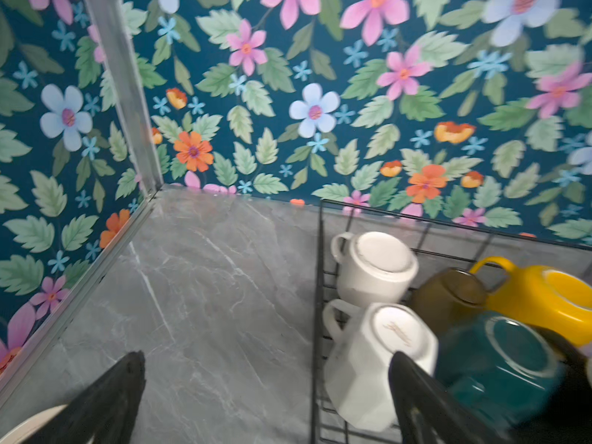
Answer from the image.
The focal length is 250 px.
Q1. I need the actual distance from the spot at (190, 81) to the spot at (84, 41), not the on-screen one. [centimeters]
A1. They're about 16.2 centimeters apart.

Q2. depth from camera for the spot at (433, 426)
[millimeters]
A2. 80 millimeters.

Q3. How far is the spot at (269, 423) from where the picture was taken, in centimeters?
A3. 26.6 centimeters or so.

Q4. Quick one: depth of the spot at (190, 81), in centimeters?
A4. 44.1 centimeters from the camera.

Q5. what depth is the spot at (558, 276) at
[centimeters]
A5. That's 31.6 centimeters.

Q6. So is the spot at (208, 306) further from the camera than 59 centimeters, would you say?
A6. No.

